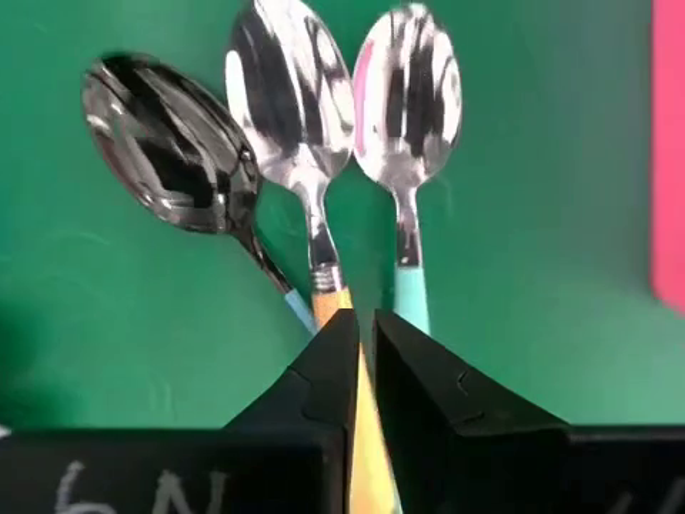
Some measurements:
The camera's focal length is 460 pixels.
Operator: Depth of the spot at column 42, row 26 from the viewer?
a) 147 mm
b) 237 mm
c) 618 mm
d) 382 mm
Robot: a) 147 mm
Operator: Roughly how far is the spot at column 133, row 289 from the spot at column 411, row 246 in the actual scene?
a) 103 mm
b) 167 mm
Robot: a) 103 mm
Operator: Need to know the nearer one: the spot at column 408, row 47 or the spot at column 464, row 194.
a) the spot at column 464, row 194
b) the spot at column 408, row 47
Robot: b) the spot at column 408, row 47
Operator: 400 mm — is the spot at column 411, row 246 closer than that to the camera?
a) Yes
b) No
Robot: a) Yes
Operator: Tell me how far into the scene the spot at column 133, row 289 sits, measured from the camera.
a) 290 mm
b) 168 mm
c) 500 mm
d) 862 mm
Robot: b) 168 mm
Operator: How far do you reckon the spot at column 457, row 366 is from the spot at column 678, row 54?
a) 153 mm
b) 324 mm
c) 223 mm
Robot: a) 153 mm
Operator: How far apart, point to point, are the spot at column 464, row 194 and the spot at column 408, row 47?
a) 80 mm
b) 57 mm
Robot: b) 57 mm
